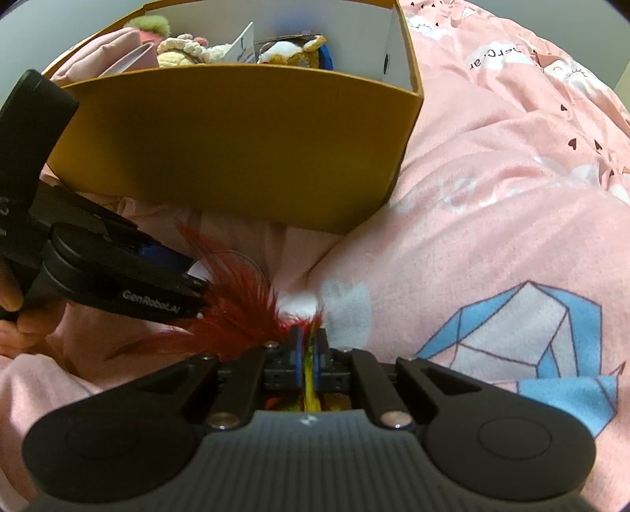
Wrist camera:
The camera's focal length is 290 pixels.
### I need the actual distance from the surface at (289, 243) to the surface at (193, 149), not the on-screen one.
9.6 cm

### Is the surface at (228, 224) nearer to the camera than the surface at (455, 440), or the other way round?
The surface at (455, 440)

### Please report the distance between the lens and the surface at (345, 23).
22.7 cm

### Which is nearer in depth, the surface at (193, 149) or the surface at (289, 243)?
The surface at (193, 149)

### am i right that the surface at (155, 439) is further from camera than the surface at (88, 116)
No

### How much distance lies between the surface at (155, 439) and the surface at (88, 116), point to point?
19.4 cm

